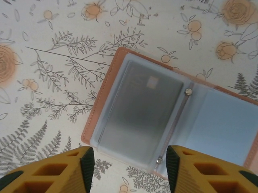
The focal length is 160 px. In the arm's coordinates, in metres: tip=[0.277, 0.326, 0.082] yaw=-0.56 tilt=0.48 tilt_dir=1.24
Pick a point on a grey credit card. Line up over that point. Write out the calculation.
Grey credit card: at (141, 108)
Going straight down, the gripper lands at: (137, 132)
Gap right in the image ≈ 0.005 m
Gap up in the image ≈ 0.023 m
Image right, in the arm's axes = (cos(yaw), sin(yaw)) = (cos(-0.56), sin(-0.56)) = (0.847, -0.531)
Image up, in the arm's axes = (-sin(yaw), cos(yaw)) = (0.531, 0.847)
Move = gap right × image right + gap up × image up = 0.005 × (0.847, -0.531) + 0.023 × (0.531, 0.847) = (0.016, 0.017) m
Target = tip + move = (0.277, 0.326) + (0.016, 0.017) = (0.293, 0.343) m
Length of the move = √(0.016² + 0.017²) = 0.023 m
Lined up to begin with (within 0.02 m)? 0.023 ≥ 0.02, so no
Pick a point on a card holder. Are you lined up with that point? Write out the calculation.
Card holder: at (101, 94)
Going straight down, the gripper lands at: (137, 132)
Gap right in the image ≈ -0.036 m
Gap up in the image ≈ 0.037 m
Image right, in the arm's axes = (cos(yaw), sin(yaw)) = (cos(-0.56), sin(-0.56)) = (0.847, -0.531)
Image up, in the arm's axes = (-sin(yaw), cos(yaw)) = (0.531, 0.847)
Move = gap right × image right + gap up × image up = -0.036 × (0.847, -0.531) + 0.037 × (0.531, 0.847) = (-0.011, 0.050) m
Target = tip + move = (0.277, 0.326) + (-0.011, 0.050) = (0.266, 0.376) m
Length of the move = √((-0.011)² + 0.050²) = 0.051 m
Lined up (within 0.02 m)? 0.051 ≥ 0.02, so no
